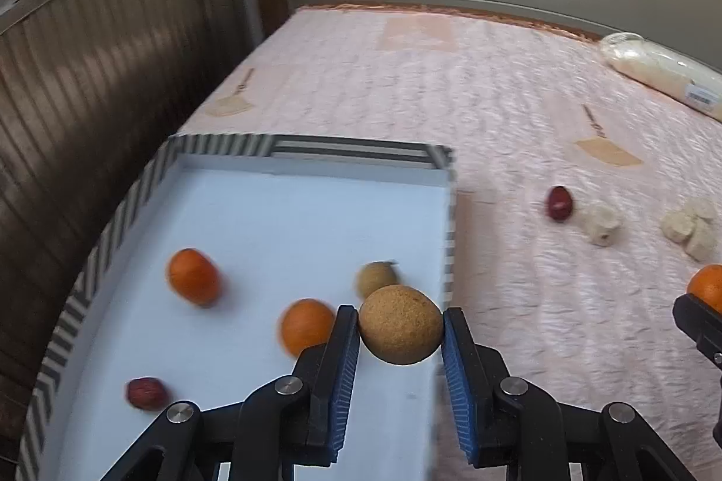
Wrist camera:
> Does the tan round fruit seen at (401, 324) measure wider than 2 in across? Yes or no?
no
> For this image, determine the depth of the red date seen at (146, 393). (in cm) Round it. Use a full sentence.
The estimated depth of the red date seen at (146, 393) from the camera is 14 cm.
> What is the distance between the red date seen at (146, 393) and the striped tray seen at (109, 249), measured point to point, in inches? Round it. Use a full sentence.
distance from the red date seen at (146, 393) to the striped tray seen at (109, 249) is roughly 4 in
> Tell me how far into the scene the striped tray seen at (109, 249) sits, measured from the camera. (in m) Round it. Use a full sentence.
The range from the camera to the striped tray seen at (109, 249) is 0.19 m.
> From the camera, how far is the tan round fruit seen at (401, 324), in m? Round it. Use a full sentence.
From the lens, the tan round fruit seen at (401, 324) is about 0.10 m away.
